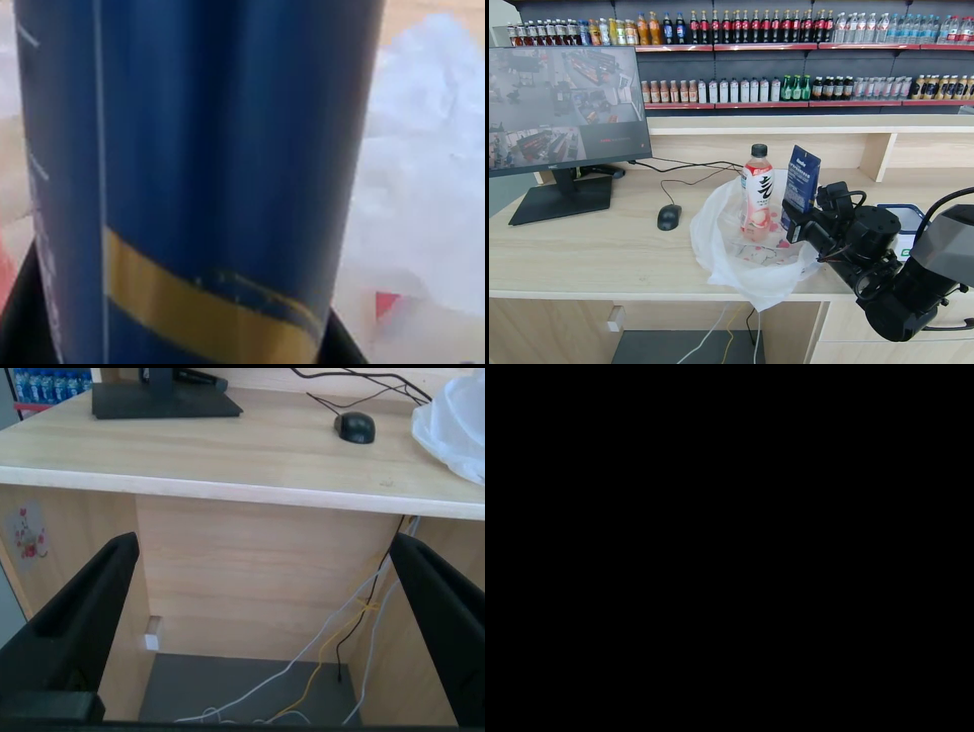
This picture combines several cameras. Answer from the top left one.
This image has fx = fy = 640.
<question>distance camera the blue pack seen at column 199, row 182</question>
<answer>About 5.0 centimeters from the camera.</answer>
<question>camera to point column 211, row 300 distance pls</question>
<answer>Depth: 5.5 centimeters.</answer>
<question>For this image, determine the depth of point column 61, row 123.</question>
<answer>Roughly 5.1 centimeters.</answer>
<question>Tell me if point column 65, row 90 is beyond 7 centimeters from the camera. Write 1 for yes and 0 for no.</question>
<answer>0</answer>
<question>At what distance from the camera does point column 152, row 2 appear?</question>
<answer>I'd say 4.5 centimeters.</answer>
